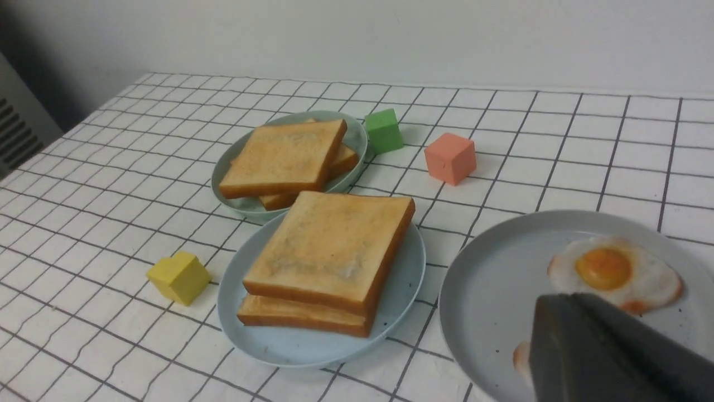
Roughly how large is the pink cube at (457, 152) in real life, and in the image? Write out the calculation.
Physical size ≈ 5.4 cm
Opposite edges: (431, 175), (472, 140)
Size in pixels = sqrt((472 - 431)^2 + (175 - 140)^2) = 54 px
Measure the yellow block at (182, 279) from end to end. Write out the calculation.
Physical size ≈ 4.8 cm
Opposite edges: (161, 258), (198, 295)
Size in pixels = sqrt((198 - 161)^2 + (295 - 258)^2) = 52 px
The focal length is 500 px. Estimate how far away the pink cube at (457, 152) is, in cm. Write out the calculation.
Depth = focal length * physical size / size in pixels = 500 * 5.4 / 54 = 50.0 cm
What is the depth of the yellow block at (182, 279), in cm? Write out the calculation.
Depth = focal length * physical size / size in pixels = 500 * 4.8 / 52 = 46.2 cm
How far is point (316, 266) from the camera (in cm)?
41.1
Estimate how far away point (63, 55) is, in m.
1.03
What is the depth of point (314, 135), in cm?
57.3
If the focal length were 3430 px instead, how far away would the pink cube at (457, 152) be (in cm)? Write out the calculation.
Depth = focal length * physical size / size in pixels = 3430 * 5.4 / 54 = 343.0 cm
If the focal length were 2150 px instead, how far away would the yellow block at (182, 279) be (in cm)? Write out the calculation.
Depth = focal length * physical size / size in pixels = 2150 * 4.8 / 52 = 198.5 cm
